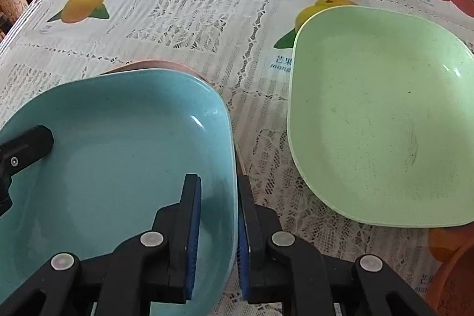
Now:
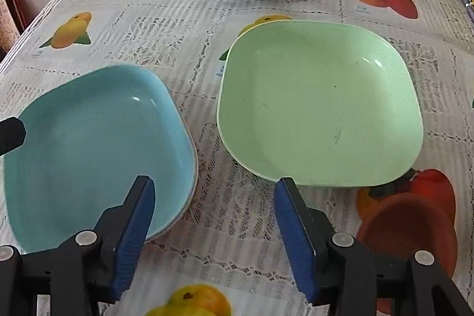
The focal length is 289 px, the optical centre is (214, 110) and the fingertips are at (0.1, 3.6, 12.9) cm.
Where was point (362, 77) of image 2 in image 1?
[439, 84]
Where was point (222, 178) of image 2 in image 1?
[284, 205]
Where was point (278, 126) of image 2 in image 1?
[349, 138]
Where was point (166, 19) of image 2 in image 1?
out of view
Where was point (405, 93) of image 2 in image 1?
out of view
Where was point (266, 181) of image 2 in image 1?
[335, 210]
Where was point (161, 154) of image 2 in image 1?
[206, 171]
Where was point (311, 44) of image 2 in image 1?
[384, 38]
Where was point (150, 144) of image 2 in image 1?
[191, 157]
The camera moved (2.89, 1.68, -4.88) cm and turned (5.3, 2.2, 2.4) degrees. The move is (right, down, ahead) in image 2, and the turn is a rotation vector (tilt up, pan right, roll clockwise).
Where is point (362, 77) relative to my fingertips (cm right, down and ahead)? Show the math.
Match in image 1: (439, 84)
Lens distortion: too large to triangulate
Depth ≈ 22.3 cm
Right of the camera ≈ 12.6 cm
Down from the camera ≈ -2.9 cm
Offset = (right, down, depth) − fingertips = (12.6, -2.9, 22.3) − (0.1, 3.6, 12.9) = (12.5, -6.5, 9.4) cm
Between the fingers? no
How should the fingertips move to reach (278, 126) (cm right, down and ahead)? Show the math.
Match in image 1: (349, 138)
Lens distortion: too large to triangulate
Depth ≈ 20.9 cm
Right of the camera = (x − centre x) × depth / focal length = (278 − 214) × 20.9 / 289 = 4.6 cm
Down from the camera = (y − centre y) × depth / focal length = (126 − 110) × 20.9 / 289 = 1.2 cm
Offset = (right, down, depth) − fingertips = (4.6, 1.2, 20.9) − (0.1, 3.6, 12.9) = (4.5, -2.4, 8.0) cm
Between the fingers? no
